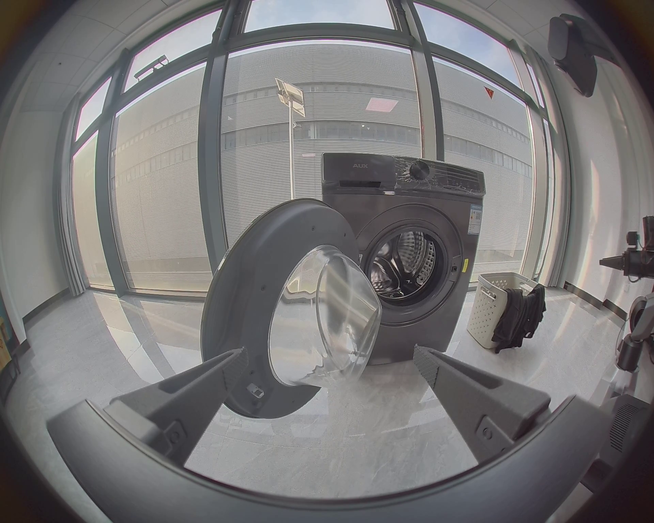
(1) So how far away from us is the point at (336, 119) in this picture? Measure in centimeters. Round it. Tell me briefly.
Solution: 95 centimetres or so.
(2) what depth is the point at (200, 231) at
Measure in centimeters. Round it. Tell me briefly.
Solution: 115 centimetres from the camera.
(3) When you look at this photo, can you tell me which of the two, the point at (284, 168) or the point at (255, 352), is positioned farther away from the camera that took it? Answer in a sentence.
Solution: The point at (284, 168) is deeper.
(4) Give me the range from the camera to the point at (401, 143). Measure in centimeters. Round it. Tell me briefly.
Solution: 100 centimetres from the camera.
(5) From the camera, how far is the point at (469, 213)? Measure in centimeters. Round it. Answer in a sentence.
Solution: The depth is 50 centimetres.
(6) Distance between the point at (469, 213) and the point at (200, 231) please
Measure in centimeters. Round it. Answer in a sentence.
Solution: It's about 158 centimetres.
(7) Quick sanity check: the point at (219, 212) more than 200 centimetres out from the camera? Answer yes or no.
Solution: No
